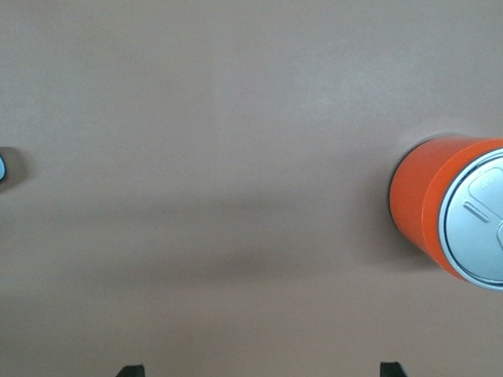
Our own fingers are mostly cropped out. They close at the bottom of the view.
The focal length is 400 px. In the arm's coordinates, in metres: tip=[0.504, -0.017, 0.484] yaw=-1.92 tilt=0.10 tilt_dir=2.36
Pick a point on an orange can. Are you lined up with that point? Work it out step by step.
Orange can: pixel (494, 206)
Where the gripper would land: (293, 199)
Gap right in the image ~ 0.224 m
Gap up in the image ~ 0.020 m
Image right, in the arm's axes = (cos(yaw), sin(yaw)) = (cos(-1.92), sin(-1.92)) = (-0.342, -0.940)
Image up, in the arm's axes = (-sin(yaw), cos(yaw)) = (0.940, -0.342)
Move = gap right * image right + gap up * image up = 0.224 * (-0.342, -0.940) + 0.020 * (0.940, -0.342) = (-0.058, -0.217) m
Goal = tip + move = (0.504, -0.017) + (-0.058, -0.217) = (0.446, -0.234) m
Length of the move = sqrt((-0.058)**2 + (-0.217)**2) = 0.225 m
Lined up (within 0.02 m)? 0.225 >= 0.02, so no
